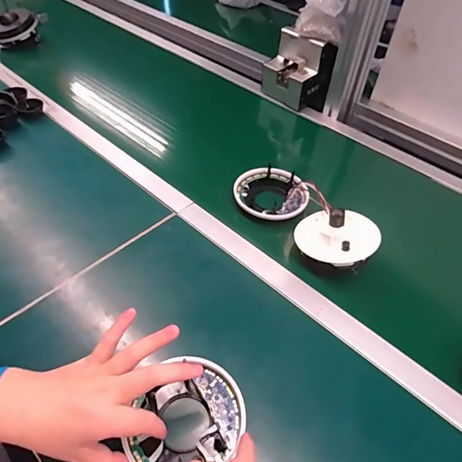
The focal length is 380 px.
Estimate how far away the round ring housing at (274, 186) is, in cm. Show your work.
Opposite edges: (232, 193), (309, 193)
Physical span ≈ 14.2 cm
Span in pixels = 309 - 232 = 77 px
Depth = focal length × physical span / span in pixels = 380 × 14.2 / 77 = 70.1 cm
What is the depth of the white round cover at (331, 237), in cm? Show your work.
Opposite edges: (293, 237), (381, 237)
Physical span ≈ 13.6 cm
Span in pixels = 381 - 293 = 88 px
Depth = focal length × physical span / span in pixels = 380 × 13.6 / 88 = 58.7 cm
